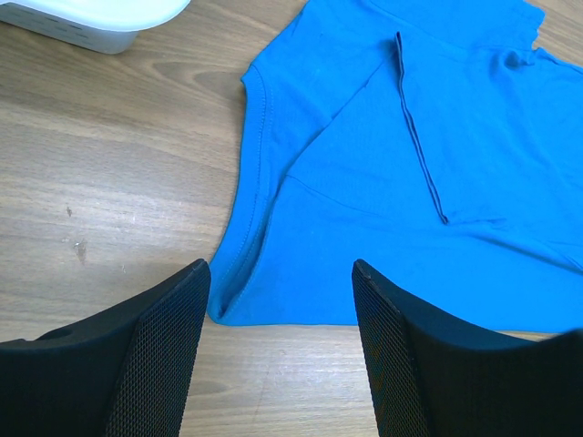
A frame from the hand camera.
how far ahead of the gripper tips is the cloth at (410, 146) along its axis
0.171 meters
Give the lateral move that would center the gripper on the cloth.
right by 0.109 meters
